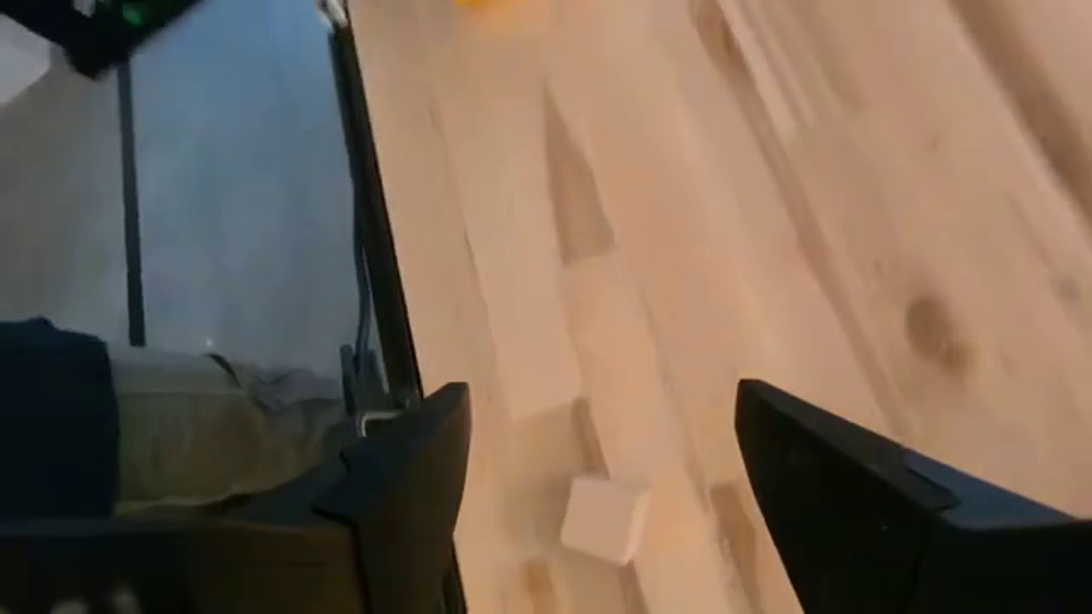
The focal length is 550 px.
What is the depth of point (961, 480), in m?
0.066
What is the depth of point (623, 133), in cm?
30.6
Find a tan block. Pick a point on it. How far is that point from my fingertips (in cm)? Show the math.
Where the fingertips would meet: pixel (609, 402), depth ≈ 10.9 cm
Tan block: pixel (604, 515), depth ≈ 26.7 cm
Ahead = object depth − fingertip depth = 26.7 − 10.9 = 15.8 cm
Right of the fingertips ≈ 1.3 cm
Down from the fingertips ≈ 8.2 cm
Total distance = √(ahead² + right² + down²) = √(15.8² + 1.3² + 8.2²) = 17.8 cm
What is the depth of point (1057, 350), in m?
0.218
